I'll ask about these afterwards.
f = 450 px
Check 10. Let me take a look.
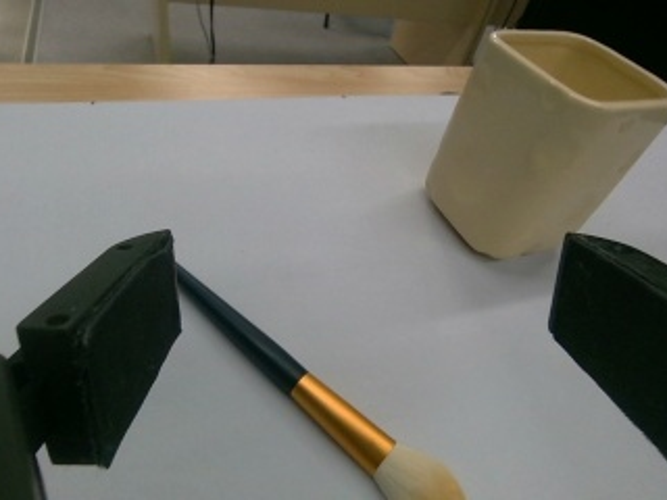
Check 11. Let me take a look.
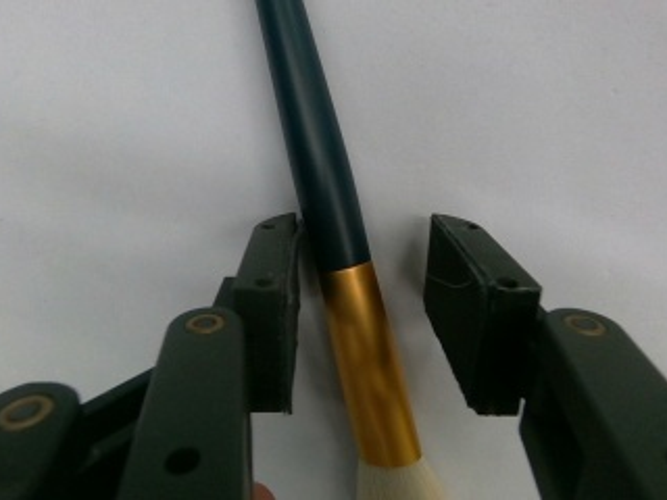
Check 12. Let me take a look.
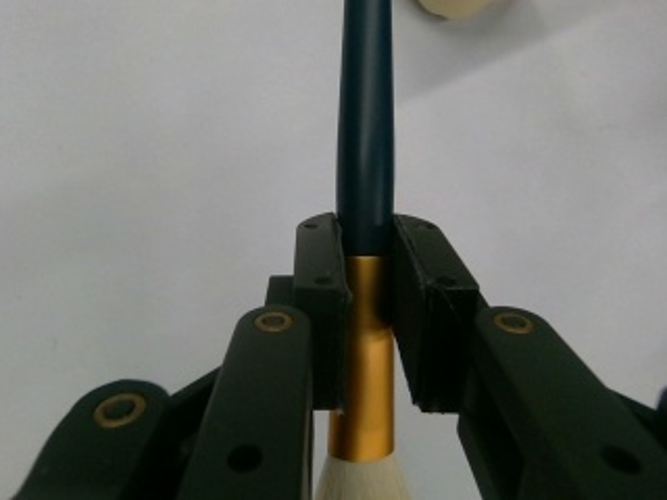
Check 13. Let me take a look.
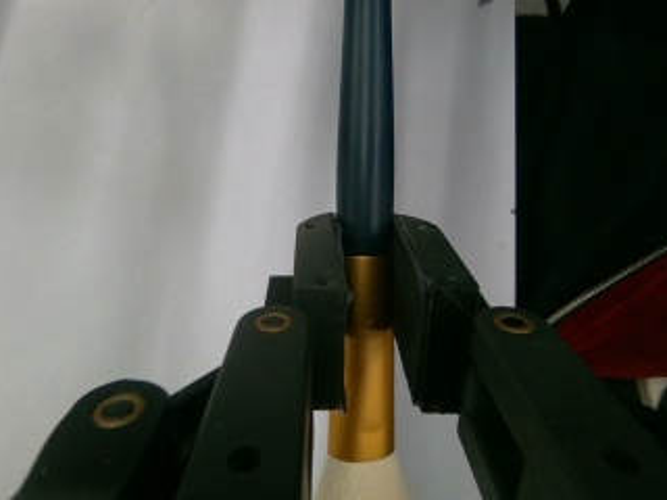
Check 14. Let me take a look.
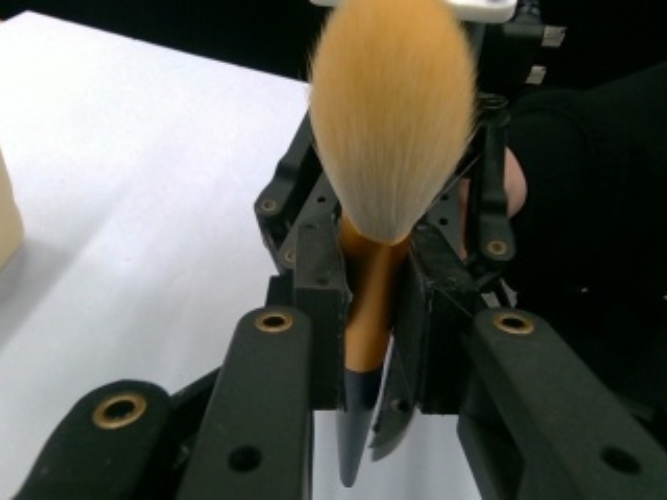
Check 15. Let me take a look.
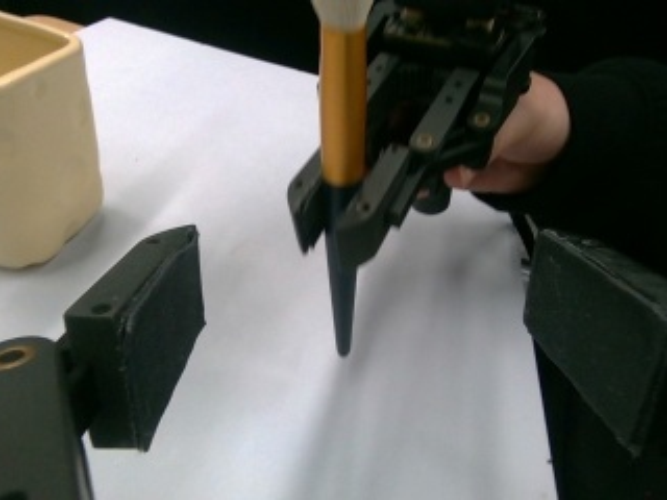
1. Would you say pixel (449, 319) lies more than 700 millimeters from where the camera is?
no
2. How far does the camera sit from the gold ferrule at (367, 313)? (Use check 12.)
Roughly 91 millimeters.
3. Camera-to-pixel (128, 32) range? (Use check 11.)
Close to 105 millimeters.
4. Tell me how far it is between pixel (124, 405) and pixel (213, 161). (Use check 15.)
Straight line: 319 millimeters.
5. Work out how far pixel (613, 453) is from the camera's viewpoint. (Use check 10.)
That's 213 millimeters.
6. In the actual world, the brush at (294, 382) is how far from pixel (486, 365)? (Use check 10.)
102 millimeters or so.
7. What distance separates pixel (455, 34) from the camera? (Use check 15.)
It's about 182 millimeters away.
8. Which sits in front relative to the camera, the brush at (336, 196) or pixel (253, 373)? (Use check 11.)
Pixel (253, 373) is nearer.
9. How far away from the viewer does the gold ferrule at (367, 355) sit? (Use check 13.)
Depth: 92 millimeters.
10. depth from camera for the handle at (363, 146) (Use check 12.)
About 86 millimeters.
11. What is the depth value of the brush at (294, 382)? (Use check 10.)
It's roughly 193 millimeters from the lens.
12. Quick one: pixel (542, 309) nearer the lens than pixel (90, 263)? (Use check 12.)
no
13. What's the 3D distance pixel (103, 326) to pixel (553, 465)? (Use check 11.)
~102 millimeters
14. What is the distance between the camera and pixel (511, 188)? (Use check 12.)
Around 241 millimeters.
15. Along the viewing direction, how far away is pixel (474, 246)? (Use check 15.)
Its depth is about 353 millimeters.
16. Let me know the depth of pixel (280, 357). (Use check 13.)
That's 63 millimeters.
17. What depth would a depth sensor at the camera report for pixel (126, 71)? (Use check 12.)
Close to 197 millimeters.
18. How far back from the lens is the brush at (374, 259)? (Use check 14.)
Roughly 93 millimeters from the viewpoint.
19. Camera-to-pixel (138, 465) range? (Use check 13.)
49 millimeters or so.
